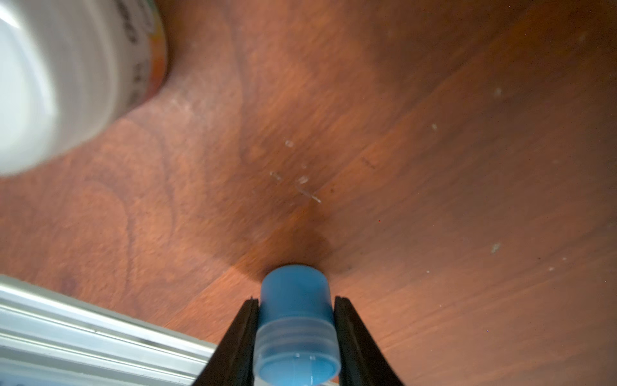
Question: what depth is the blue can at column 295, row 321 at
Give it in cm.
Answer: Roughly 7.8 cm.

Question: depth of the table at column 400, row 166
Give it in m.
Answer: Roughly 0.075 m.

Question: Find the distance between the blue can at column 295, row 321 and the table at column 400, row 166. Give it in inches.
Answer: Roughly 2.5 in.

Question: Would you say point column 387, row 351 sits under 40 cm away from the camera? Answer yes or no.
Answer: Yes.

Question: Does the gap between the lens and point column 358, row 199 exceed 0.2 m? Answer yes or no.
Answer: No.

